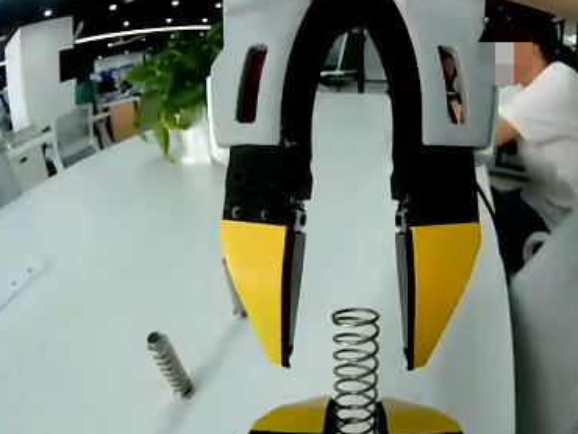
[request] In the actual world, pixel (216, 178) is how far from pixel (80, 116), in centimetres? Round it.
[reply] Somewhere around 287 cm.
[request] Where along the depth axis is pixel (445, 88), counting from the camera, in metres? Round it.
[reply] 0.08 m.
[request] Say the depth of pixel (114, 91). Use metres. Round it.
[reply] Roughly 5.10 m.
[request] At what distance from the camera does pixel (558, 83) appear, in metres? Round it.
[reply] 0.56 m, roughly.
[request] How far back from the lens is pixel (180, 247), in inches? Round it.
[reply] It's roughly 16 in from the lens.
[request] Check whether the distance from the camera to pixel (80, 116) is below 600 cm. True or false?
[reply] true
